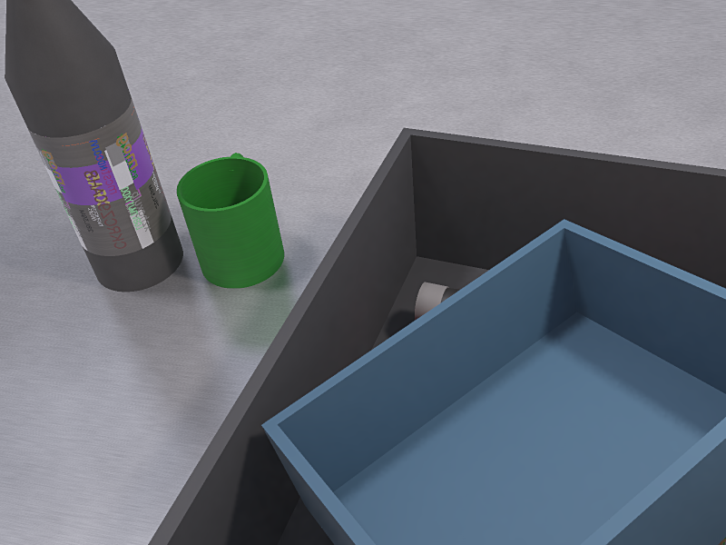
Of the point at [342, 45] and the mug near [234, 231], the one in front from the camera's view is the mug near [234, 231].
Of the point at [167, 329] and the point at [603, 450], the one sitting further away is the point at [167, 329].
Of the two, the point at [173, 519] and the point at [516, 444], the one nearest the camera is the point at [173, 519].
